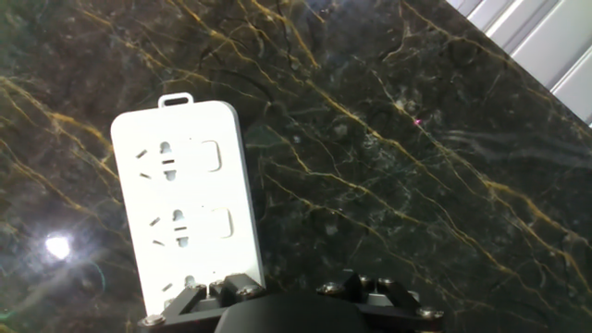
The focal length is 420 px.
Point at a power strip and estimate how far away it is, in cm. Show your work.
Location: (178, 146)
Endpoints: (127, 211), (248, 186)
Apparent size = √((248 - 127)² + (211 - 186)²) = 124 px
True size ≈ 7.4 cm
Distance = focal length × true size / apparent size = 420 × 7.4 / 124 = 25.1 cm
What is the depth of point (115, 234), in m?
0.28
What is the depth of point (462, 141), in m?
0.29
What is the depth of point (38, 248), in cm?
28.2
